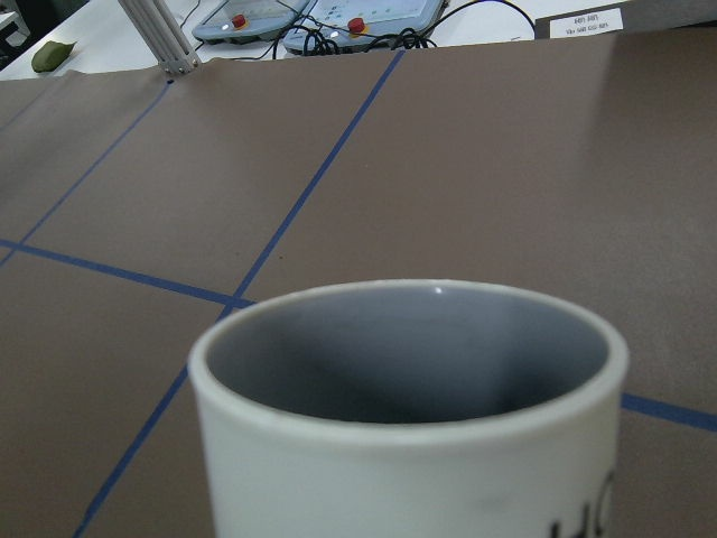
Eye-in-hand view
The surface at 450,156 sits 0.504 metres from the camera.
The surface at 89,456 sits 0.420 metres from the camera.
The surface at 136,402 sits 0.439 metres from the camera.
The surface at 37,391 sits 0.490 metres from the camera.
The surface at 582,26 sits 0.626 metres from the camera.
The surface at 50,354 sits 0.517 metres from the camera.
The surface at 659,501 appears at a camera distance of 0.272 metres.
